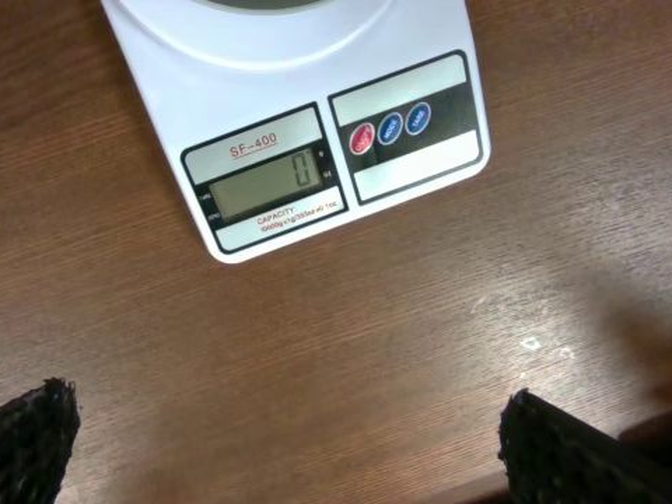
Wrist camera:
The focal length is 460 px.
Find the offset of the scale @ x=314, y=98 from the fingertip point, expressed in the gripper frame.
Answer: Right: 0.8 cm, then up: 4.4 cm, then forward: 14.9 cm
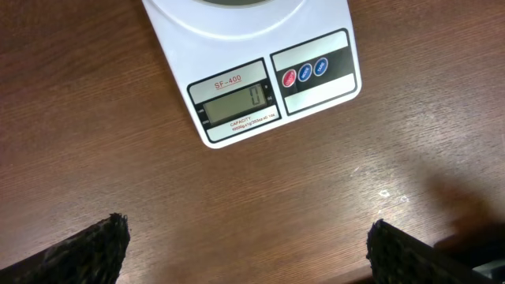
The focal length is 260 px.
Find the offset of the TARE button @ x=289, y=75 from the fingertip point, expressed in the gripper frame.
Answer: Right: 3.2 cm, then up: 2.7 cm, then forward: 15.1 cm
